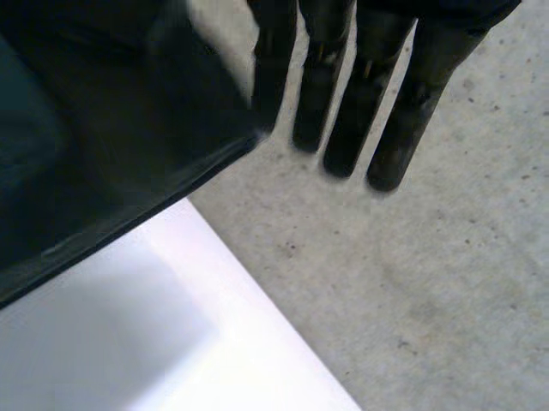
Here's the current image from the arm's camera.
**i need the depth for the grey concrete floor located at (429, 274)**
Estimated at 455 mm.

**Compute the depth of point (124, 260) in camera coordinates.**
294 mm from the camera.

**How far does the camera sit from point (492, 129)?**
436 mm.

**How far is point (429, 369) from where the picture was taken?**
456 mm, roughly.

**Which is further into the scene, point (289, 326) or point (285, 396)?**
The more distant is point (289, 326).

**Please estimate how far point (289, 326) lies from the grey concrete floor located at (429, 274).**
roughly 208 mm

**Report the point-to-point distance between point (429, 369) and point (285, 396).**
Close to 226 mm.

